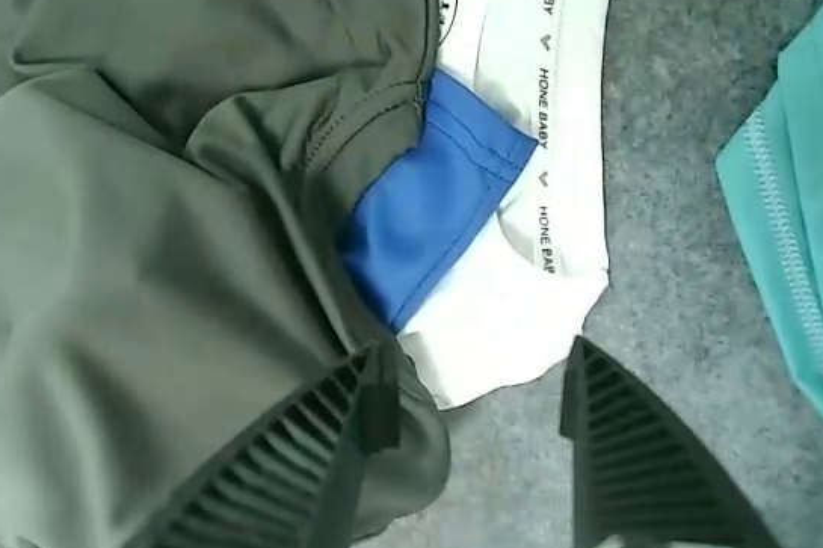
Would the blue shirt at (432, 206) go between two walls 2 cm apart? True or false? False.
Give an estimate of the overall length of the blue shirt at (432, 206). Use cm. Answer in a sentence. End to end, the blue shirt at (432, 206) spans about 8.0 cm.
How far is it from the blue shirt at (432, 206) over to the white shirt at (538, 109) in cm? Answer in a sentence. The estimated distance from the white shirt at (538, 109) to the blue shirt at (432, 206) is 5.1 cm.
